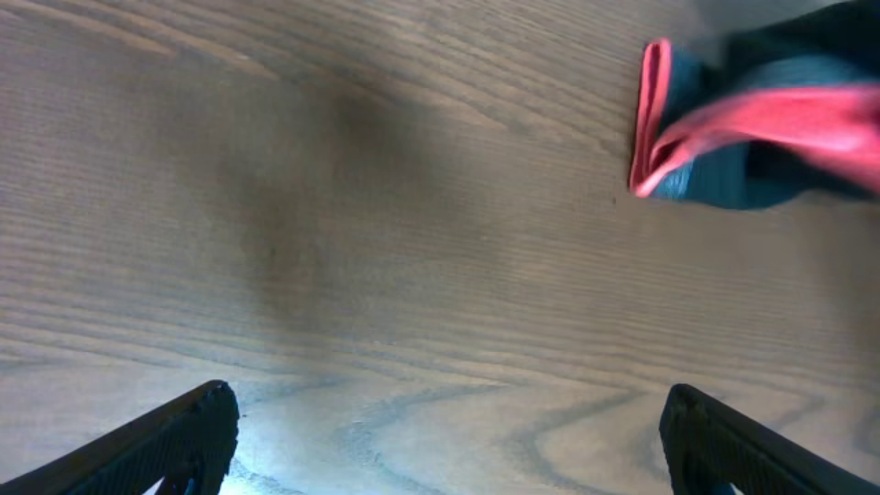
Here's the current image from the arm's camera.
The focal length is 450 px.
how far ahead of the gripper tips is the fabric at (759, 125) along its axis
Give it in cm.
Around 24.1 centimeters to go.
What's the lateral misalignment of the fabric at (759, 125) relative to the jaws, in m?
0.218 meters right to line up with the fabric at (759, 125).
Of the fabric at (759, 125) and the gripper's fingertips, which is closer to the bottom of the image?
The gripper's fingertips are closer to the bottom edge than the fabric at (759, 125).
